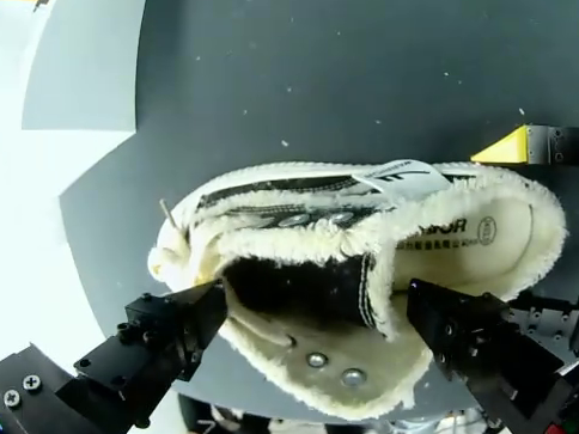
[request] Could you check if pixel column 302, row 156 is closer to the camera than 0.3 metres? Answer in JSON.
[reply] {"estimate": true}
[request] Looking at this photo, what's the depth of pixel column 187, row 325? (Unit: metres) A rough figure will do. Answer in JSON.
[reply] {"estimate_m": 0.08}
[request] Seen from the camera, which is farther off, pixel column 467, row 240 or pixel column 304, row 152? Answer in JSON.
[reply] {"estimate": "pixel column 304, row 152"}
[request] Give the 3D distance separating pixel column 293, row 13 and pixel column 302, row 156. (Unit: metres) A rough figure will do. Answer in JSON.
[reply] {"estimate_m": 0.12}
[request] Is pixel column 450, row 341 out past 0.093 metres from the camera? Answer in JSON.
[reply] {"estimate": false}
